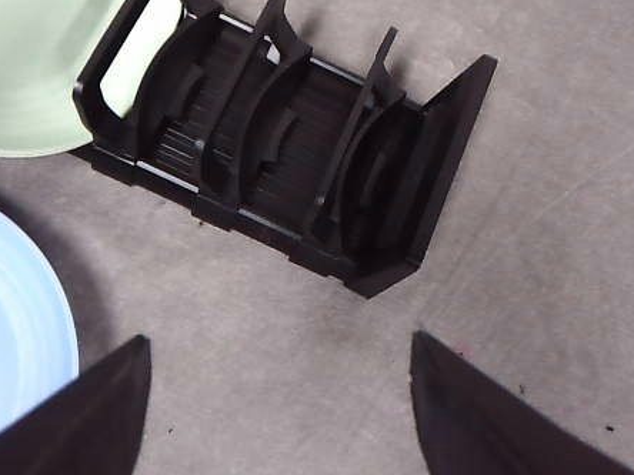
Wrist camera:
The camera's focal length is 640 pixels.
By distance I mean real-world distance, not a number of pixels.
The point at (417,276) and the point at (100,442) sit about 11 inches from each other.
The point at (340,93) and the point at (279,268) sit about 4 inches from each other.
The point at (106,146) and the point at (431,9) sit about 9 inches from each other.
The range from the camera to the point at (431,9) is 16 inches.
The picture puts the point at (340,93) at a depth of 15 inches.
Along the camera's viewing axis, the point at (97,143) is 13 inches out.
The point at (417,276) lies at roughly 14 inches from the camera.
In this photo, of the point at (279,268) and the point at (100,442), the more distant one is the point at (279,268).
